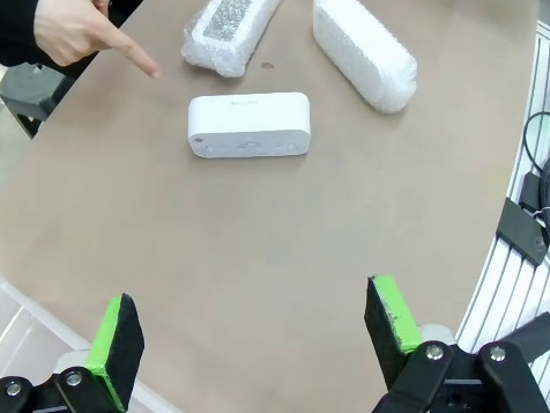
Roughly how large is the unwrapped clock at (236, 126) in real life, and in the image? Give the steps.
Real size ≈ 12.9 cm
Edge pixels: (188, 128), (309, 123)
Apparent size = √((309 − 188)² + (128 − 123)²) = 121 px
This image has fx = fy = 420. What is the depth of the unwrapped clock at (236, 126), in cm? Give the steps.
Distance from the camera = focal length × real size ÷ apparent size = 420 × 12.9 ÷ 121 = 44.8 cm
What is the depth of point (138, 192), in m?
0.499
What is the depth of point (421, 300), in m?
0.415
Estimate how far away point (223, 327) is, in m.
0.430
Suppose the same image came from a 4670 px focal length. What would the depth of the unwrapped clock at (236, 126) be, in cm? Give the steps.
Distance from the camera = focal length × real size ÷ apparent size = 4670 × 12.9 ÷ 121 = 497.9 cm
